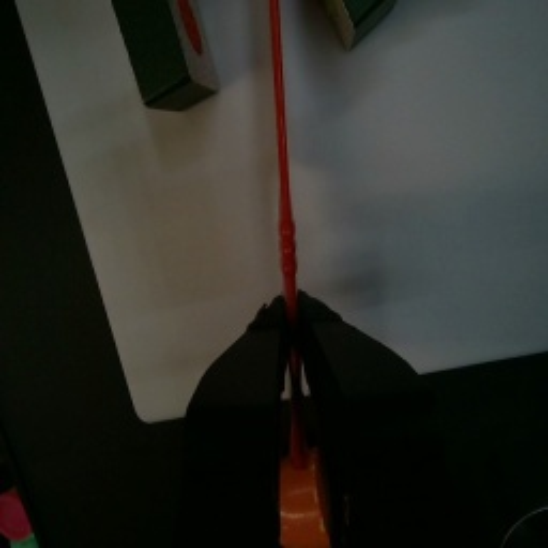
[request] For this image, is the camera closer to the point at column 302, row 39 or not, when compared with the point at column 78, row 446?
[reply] Yes.
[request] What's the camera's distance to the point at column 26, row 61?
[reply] Around 170 mm.
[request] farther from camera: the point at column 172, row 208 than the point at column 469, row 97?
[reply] Yes.
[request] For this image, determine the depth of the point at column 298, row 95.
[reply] Around 151 mm.
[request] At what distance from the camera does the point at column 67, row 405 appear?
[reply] Around 211 mm.
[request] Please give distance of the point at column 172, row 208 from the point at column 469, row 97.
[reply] Around 142 mm.
